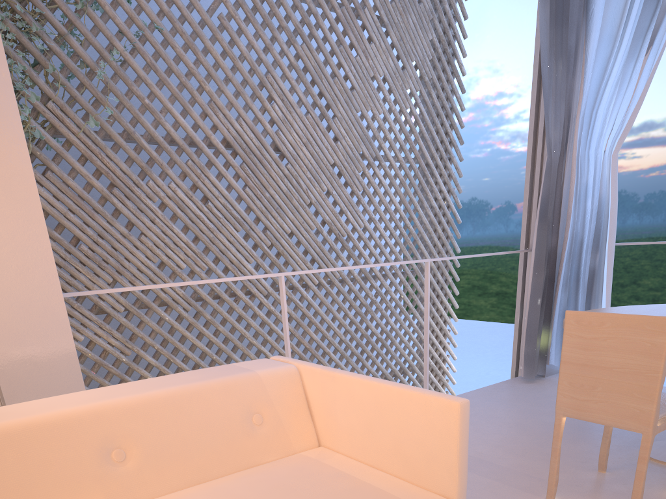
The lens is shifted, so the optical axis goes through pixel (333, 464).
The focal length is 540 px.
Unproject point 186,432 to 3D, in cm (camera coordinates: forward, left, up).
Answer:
(87, 24, 5)

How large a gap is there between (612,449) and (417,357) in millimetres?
3096

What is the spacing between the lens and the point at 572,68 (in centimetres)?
175

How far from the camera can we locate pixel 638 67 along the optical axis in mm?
1657

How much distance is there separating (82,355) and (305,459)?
85.5 inches

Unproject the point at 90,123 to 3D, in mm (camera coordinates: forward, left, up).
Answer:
(2311, 1049, 1473)

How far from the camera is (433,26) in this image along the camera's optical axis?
3782 millimetres

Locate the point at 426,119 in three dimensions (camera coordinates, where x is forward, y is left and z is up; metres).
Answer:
(3.83, -0.67, 2.47)

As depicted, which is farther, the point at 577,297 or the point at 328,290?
the point at 328,290

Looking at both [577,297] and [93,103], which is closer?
[577,297]

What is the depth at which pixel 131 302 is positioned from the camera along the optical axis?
396 cm

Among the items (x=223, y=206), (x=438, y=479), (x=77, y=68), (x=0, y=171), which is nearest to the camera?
(x=438, y=479)

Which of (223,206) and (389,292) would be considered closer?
(223,206)

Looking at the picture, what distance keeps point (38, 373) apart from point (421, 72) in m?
3.84

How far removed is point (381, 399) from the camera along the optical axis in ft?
2.75

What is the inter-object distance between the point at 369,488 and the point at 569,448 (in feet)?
2.89

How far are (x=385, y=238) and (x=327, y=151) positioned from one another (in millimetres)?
736

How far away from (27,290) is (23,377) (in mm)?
166

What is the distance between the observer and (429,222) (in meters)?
4.28

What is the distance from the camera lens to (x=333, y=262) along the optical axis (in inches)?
140

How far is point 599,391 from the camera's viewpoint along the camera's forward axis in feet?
3.36

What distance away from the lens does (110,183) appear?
101 inches

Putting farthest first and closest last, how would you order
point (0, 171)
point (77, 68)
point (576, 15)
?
1. point (77, 68)
2. point (576, 15)
3. point (0, 171)
